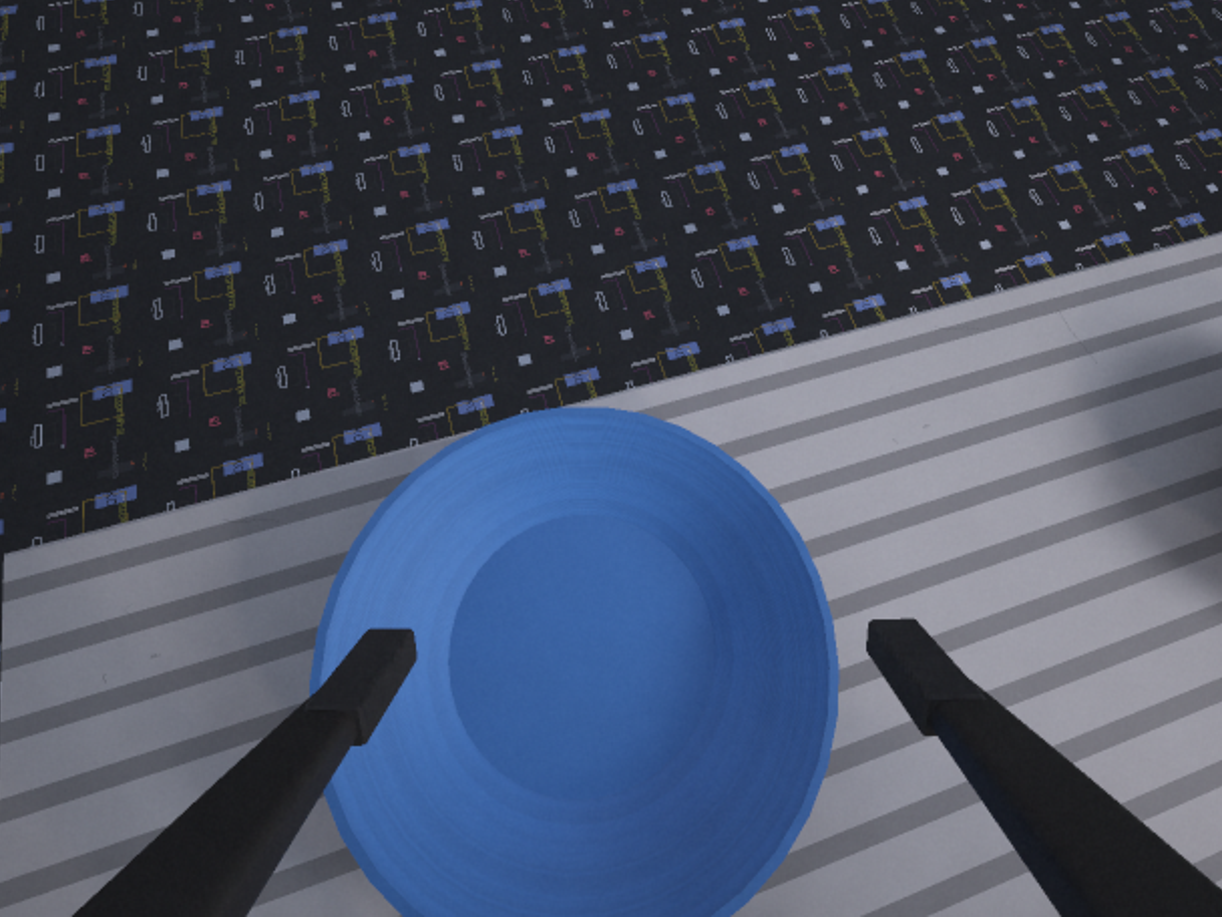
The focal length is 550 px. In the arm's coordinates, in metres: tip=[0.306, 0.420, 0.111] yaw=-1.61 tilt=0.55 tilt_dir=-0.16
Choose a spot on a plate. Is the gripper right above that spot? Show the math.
Plate: pixel (583, 676)
Where the gripper would land: (622, 629)
Offset right in the image: about -0.013 m
Offset up in the image: about -0.015 m
Image right, in the arm's axes = (cos(yaw), sin(yaw)) = (cos(-1.61), sin(-1.61)) = (-0.039, -0.999)
Image up, in the arm's axes = (-sin(yaw), cos(yaw)) = (0.999, -0.039)
Move = offset right * image right + offset up * image up = -0.013 * (-0.039, -0.999) + (-0.015) * (0.999, -0.039) = (-0.014, 0.014) m
Goal = tip + move = (0.306, 0.420) + (-0.014, 0.014) = (0.292, 0.434) m
Distance to move = sqrt((-0.014)^2 + 0.014^2) = 0.01980 m
Lined up (within 0.02 m)? 0.01980 < 0.02, so yes
